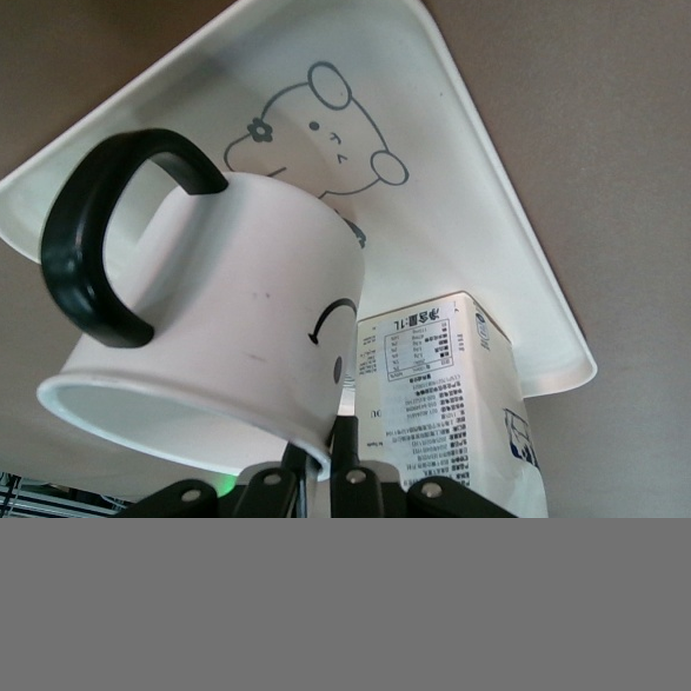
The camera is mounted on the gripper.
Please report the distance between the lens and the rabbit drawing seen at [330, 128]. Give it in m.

About 0.168 m

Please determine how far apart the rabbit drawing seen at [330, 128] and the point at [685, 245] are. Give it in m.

About 0.171 m

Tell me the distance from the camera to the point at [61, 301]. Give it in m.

About 0.097 m

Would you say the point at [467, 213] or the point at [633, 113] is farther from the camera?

The point at [467, 213]

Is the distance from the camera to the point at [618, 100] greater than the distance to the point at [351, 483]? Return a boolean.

True

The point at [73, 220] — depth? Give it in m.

About 0.095 m

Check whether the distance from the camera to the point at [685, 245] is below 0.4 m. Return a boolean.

True

